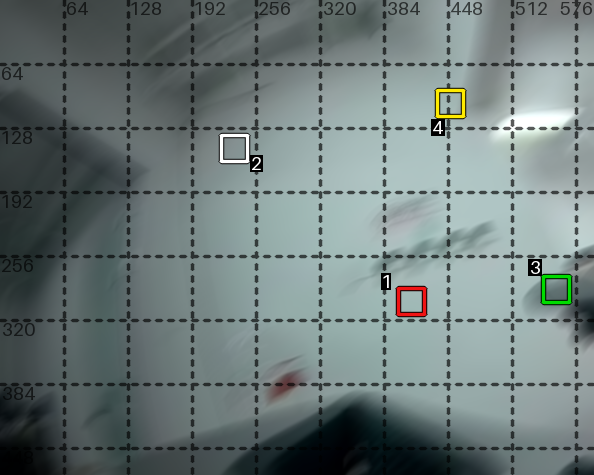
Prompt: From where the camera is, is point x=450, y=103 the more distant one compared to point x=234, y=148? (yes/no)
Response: no

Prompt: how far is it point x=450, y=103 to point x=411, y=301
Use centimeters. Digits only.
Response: 114.6

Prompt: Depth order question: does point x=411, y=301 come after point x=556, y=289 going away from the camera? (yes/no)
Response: yes

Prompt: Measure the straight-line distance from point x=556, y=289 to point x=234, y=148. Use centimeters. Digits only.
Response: 166.3

